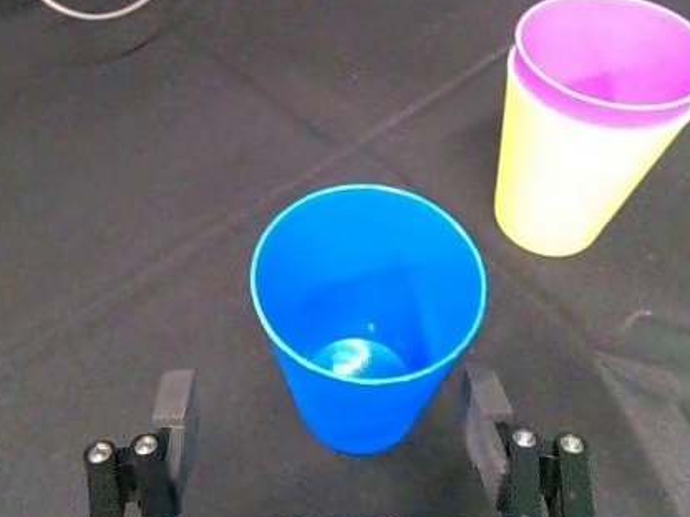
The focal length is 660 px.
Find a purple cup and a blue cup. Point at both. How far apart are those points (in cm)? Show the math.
Purple cup: at (609, 60), depth ≈ 24.9 cm
Blue cup: at (367, 275), depth ≈ 22.5 cm
Offset in the image plane ≈ 12.4 cm
Depth offset = 24.9 - 22.5 = 2.4 cm
Distance = √(offset in the image plane² + depth offset²) = √(12.4² + 2.4²) = 12.6 cm
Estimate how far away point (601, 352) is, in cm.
24.6
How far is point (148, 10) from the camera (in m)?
0.407
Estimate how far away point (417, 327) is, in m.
0.226
